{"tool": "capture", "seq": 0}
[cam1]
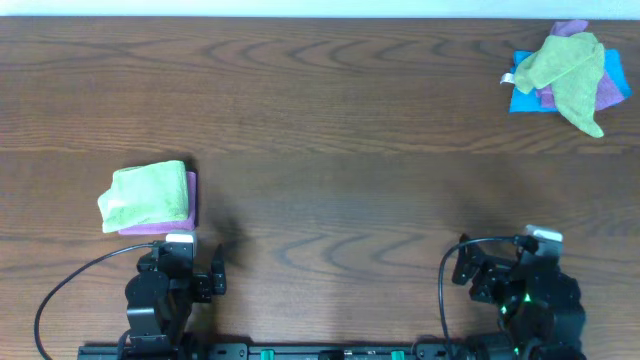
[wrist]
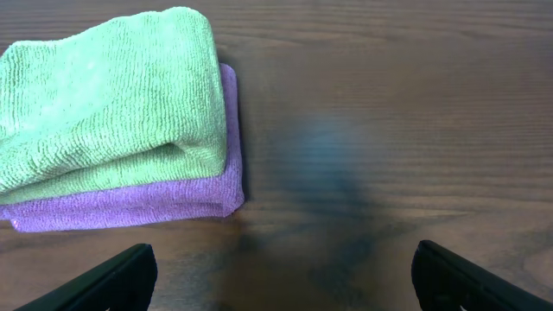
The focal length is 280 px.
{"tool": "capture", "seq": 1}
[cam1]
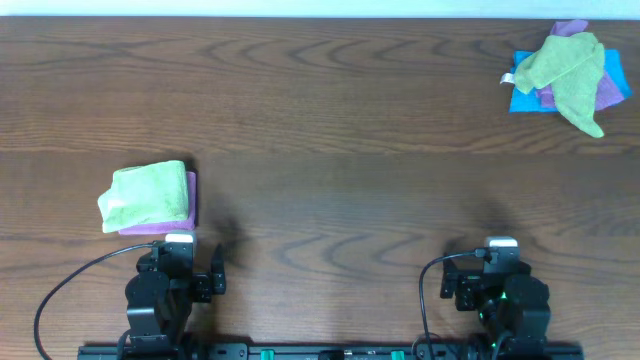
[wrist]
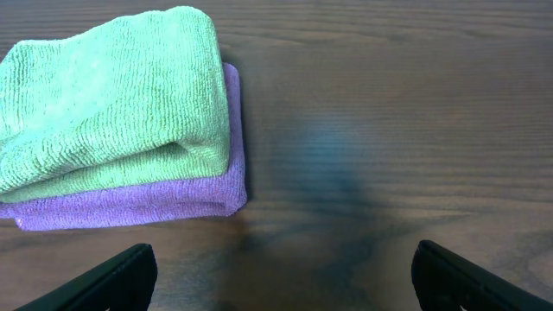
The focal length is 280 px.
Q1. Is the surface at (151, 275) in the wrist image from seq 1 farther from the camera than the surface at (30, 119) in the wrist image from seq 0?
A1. no

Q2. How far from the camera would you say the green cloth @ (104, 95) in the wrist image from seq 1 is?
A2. 144 millimetres

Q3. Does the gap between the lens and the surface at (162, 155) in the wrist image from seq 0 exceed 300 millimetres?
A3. no

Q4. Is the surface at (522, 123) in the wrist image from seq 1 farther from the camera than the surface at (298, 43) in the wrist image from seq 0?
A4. no

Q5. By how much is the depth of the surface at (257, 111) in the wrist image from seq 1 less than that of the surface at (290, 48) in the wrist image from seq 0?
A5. 40 millimetres

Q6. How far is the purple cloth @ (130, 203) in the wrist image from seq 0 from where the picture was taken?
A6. 170 millimetres

